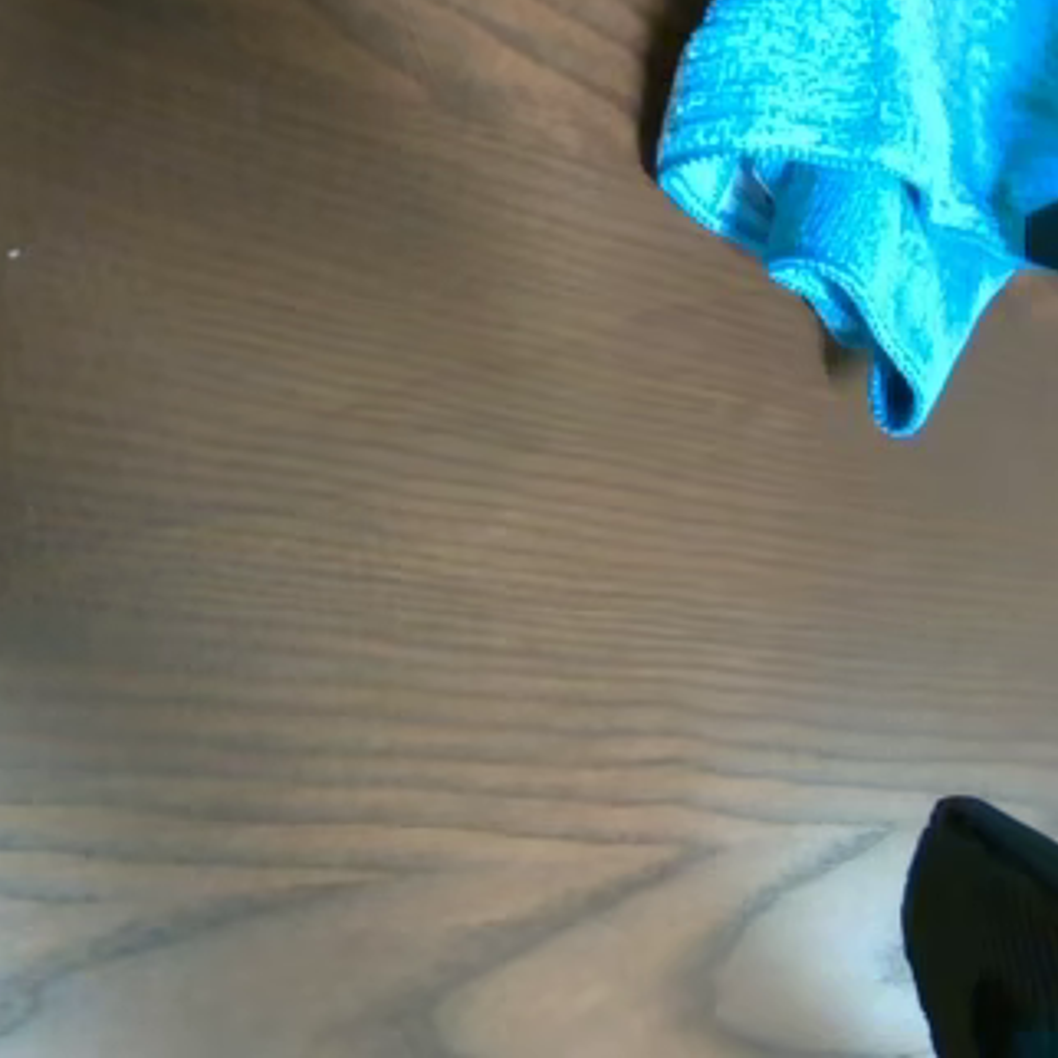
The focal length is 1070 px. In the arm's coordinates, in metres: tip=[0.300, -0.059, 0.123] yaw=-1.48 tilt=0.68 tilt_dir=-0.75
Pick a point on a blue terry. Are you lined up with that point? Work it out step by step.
Blue terry: at (944, 41)
Where the gripper would land if it went straight down: (50, 622)
Error right in the picture ~ 0.240 m
Error up in the picture ~ 0.153 m
Picture right, in the arm's axes = (cos(yaw), sin(yaw)) = (cos(-1.48), sin(-1.48)) = (0.091, -0.996)
Picture up, in the arm's axes = (-sin(yaw), cos(yaw)) = (0.996, 0.091)
Move = error right * picture right + error up * picture up = 0.240 * (0.091, -0.996) + 0.153 * (0.996, 0.091) = (0.174, -0.225) m
Target = tip + move = (0.300, -0.059) + (0.174, -0.225) = (0.474, -0.284) m
Length of the move = sqrt(0.174**2 + (-0.225)**2) = 0.284 m
Lined up (within 0.02 m)? 0.284 >= 0.02, so no
